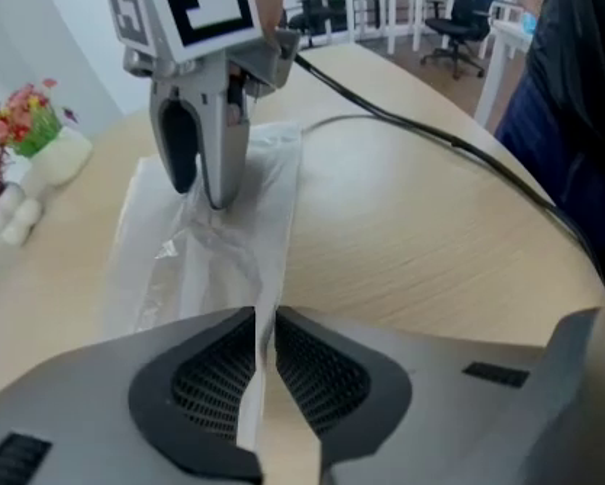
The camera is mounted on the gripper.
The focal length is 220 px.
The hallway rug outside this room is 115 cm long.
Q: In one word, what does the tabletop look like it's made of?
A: Wood
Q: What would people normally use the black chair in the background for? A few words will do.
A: Sitting on
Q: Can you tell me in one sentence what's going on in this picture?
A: Two grippers are handling a clear plastic bag on a light wooden table, with flowers off to one side and office chairs in the background.
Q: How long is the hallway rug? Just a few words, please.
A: 115 cm
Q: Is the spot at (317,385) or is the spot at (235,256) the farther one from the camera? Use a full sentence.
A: For the spot at (317,385) versus the spot at (235,256), the deeper object is the spot at (235,256).
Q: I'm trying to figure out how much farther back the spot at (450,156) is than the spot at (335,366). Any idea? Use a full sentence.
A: Relative to the spot at (335,366), the spot at (450,156) is further back by 10.5cm.
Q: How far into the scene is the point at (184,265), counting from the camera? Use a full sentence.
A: The distance from the camera to the point at (184,265) comes out to 16.3cm.
